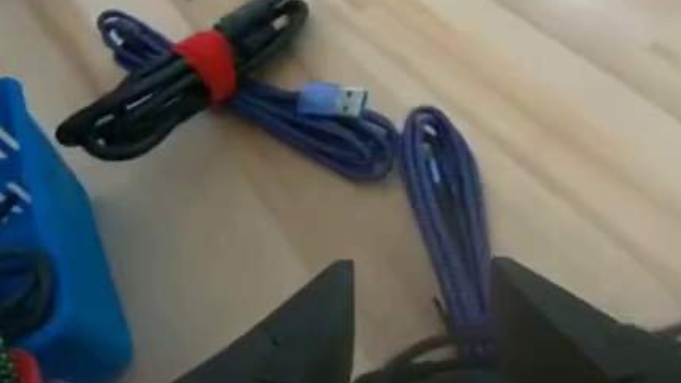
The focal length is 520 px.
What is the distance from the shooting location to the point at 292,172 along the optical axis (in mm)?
217

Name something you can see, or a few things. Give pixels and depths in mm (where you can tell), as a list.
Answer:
- purple braided USB cable (443,189)
- red strap (199,62): 209 mm
- blue USB plug (337,100): 208 mm

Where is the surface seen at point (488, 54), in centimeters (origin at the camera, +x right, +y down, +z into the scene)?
(6.6, -6.1, 22.4)

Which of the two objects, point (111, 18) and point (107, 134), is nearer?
point (107, 134)

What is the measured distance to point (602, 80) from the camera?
203 millimetres

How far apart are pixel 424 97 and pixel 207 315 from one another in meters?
0.124

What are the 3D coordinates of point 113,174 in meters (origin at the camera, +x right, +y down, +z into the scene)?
(-0.102, -0.008, 0.241)

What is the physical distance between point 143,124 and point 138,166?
0.047 meters

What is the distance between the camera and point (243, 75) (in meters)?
0.231

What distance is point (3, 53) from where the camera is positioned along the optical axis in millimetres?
310

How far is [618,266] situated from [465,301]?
0.055 m

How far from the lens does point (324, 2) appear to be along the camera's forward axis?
267 millimetres

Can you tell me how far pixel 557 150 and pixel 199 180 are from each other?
0.149 meters

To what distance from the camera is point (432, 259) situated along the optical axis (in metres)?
0.173

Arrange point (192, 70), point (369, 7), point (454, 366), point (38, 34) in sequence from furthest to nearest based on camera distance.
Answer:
point (38, 34), point (369, 7), point (192, 70), point (454, 366)

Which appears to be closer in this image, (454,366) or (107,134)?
(454,366)

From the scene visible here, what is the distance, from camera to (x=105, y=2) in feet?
1.027

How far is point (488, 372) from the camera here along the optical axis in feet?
0.459
